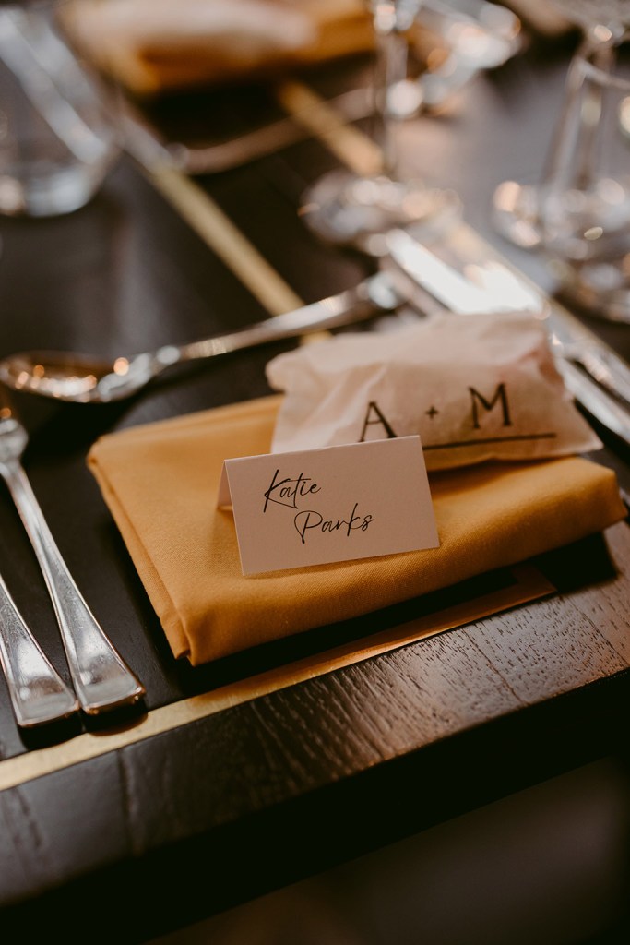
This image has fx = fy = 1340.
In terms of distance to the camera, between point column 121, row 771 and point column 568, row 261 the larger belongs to point column 568, row 261.
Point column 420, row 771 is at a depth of 53.5 cm.
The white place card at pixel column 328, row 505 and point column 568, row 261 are 31.3 cm apart.
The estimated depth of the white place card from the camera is 57.3 cm.
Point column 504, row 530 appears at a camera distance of 58.5 cm.
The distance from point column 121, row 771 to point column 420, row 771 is 11.8 cm.
